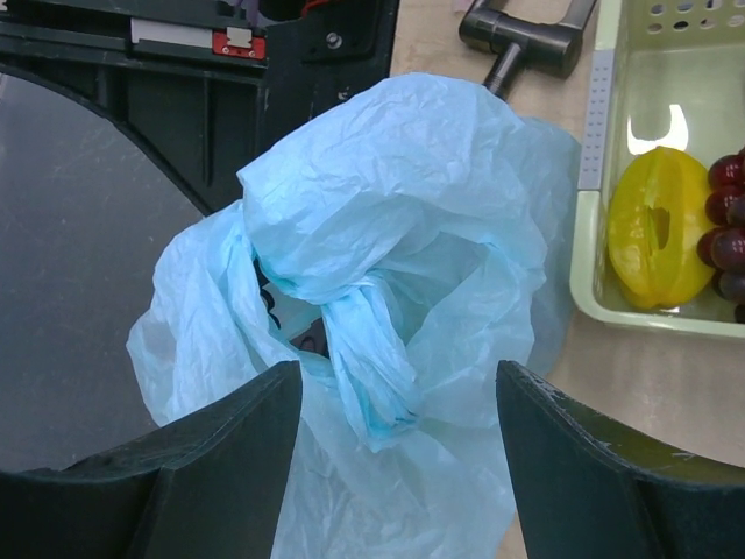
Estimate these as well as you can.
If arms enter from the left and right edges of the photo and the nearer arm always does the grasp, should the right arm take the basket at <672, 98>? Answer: yes
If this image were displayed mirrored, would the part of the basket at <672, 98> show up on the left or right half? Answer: left
